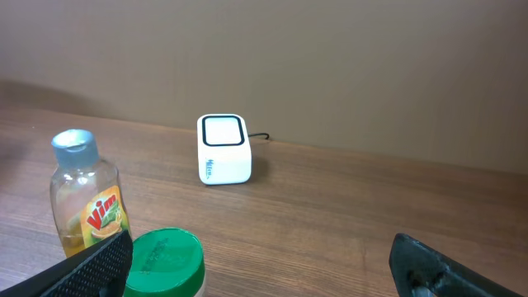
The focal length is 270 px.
How big is the sideways gap from the hand to the white scanner, and which way (inches)? Reply in plain English.
=> Maybe 2.5 in to the left.
How far ahead, along the approach direction, is the white scanner from the gripper fingers (inches)? Reply in plain English.
=> Something like 13.2 in.
